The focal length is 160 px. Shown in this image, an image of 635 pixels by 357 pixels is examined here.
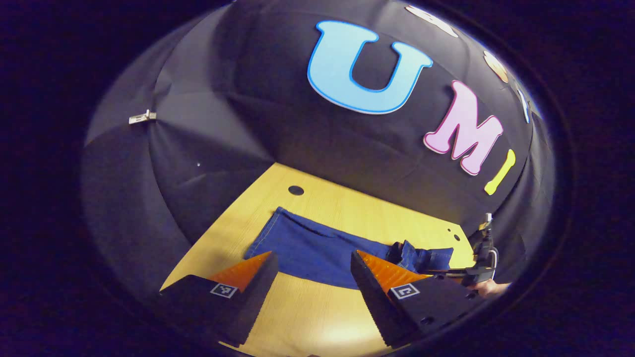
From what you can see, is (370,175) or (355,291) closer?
(355,291)

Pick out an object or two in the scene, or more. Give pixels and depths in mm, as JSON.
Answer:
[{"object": "cuffs", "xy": [267, 229], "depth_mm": 377}]

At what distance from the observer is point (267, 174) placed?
577 millimetres

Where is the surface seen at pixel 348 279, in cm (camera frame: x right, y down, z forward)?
(7.5, 27.4, 31.4)

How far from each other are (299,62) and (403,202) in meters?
0.719

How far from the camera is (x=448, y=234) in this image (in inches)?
23.39

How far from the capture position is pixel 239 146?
22.35 inches

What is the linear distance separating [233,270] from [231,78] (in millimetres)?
592

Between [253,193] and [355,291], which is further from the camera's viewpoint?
[253,193]

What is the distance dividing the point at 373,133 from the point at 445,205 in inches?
22.47

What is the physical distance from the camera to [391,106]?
0.364 m

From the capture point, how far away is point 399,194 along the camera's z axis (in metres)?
0.606

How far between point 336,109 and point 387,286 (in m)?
0.464

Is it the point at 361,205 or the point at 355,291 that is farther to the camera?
the point at 361,205

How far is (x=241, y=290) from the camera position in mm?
66

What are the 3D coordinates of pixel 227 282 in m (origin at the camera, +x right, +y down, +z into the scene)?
(-0.061, 0.077, 0.073)

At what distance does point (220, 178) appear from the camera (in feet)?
1.954

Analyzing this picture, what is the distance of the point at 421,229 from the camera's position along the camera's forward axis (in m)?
0.574
